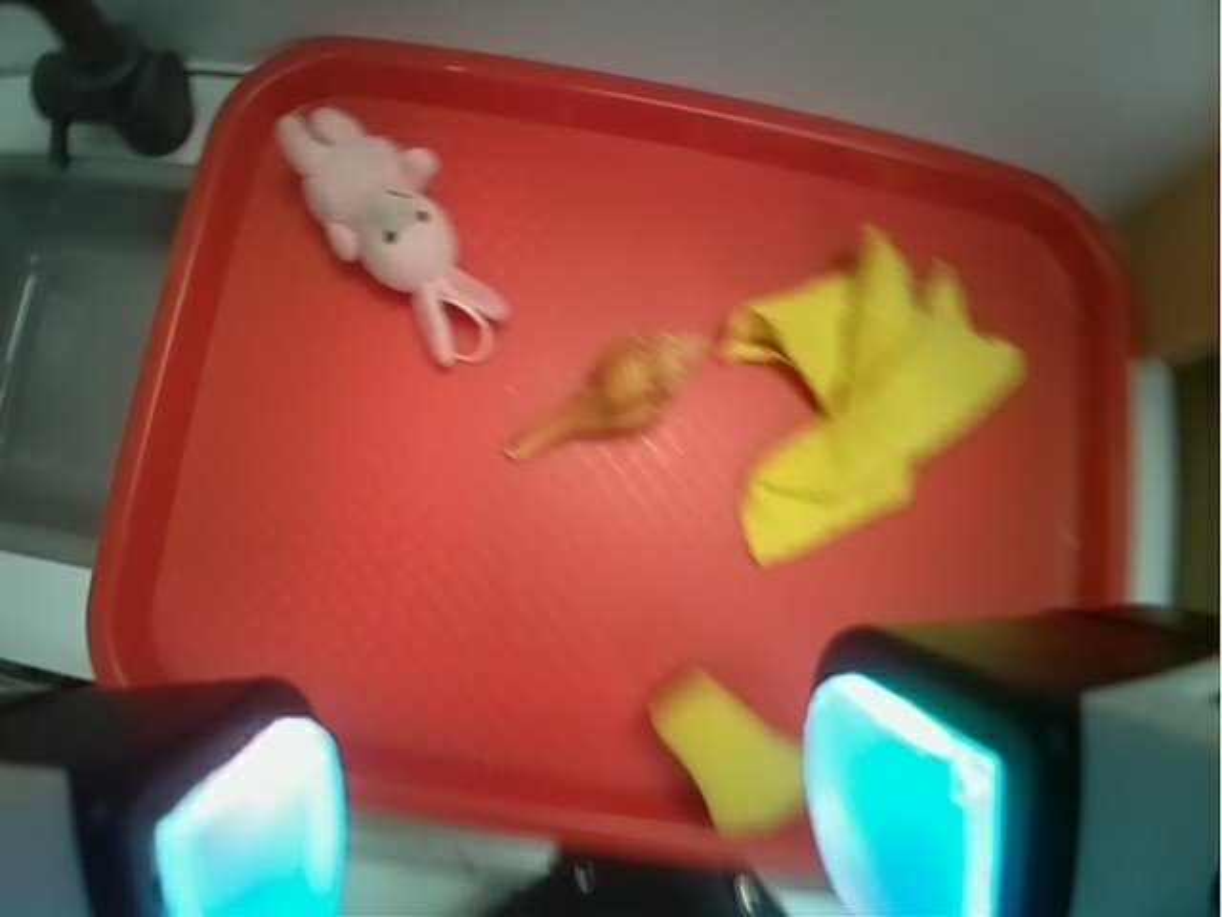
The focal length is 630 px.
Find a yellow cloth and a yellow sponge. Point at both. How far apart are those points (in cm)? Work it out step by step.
Yellow cloth: pixel (902, 373), depth ≈ 23.2 cm
Yellow sponge: pixel (745, 765), depth ≈ 21.6 cm
Offset in the image plane ≈ 15.2 cm
Depth offset = 23.2 - 21.6 = 1.6 cm
Straight-line distance = √(offset in the image plane² + depth offset²) = √(15.2² + 1.6²) = 15.3 cm
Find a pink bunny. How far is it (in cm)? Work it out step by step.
Position in the image: (363, 182)
Edge pixels: (339, 112), (456, 360)
Size in pixels = √((456 - 339)² + (360 - 112)²) = 274 px
Real size ≈ 10.8 cm
Distance = focal length · real size / size in pixels = 630 · 10.8 / 274 = 24.8 cm
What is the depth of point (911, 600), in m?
0.248
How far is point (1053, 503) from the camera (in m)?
0.257
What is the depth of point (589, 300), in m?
0.256
